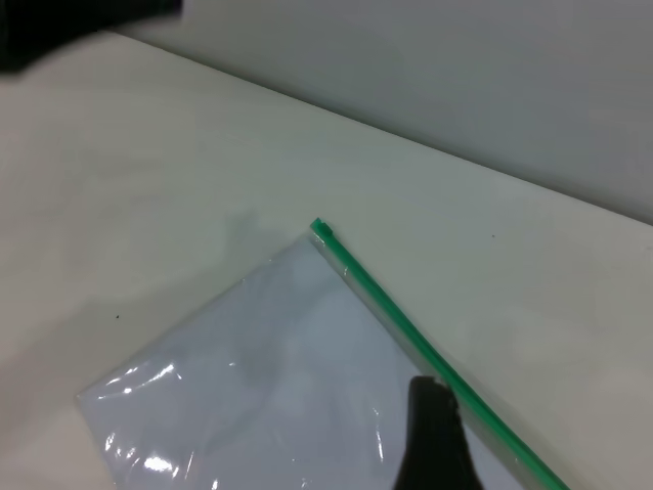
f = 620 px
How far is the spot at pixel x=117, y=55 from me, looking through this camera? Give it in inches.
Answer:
approx. 28.4 in
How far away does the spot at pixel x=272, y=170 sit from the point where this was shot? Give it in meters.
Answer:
approx. 0.569 m
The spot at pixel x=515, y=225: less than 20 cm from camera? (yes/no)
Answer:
no
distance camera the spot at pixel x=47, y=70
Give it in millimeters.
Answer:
approx. 736 mm
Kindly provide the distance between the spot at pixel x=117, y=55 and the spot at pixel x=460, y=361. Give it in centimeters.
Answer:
approx. 53.3 cm
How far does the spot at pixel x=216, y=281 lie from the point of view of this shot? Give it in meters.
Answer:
approx. 0.513 m
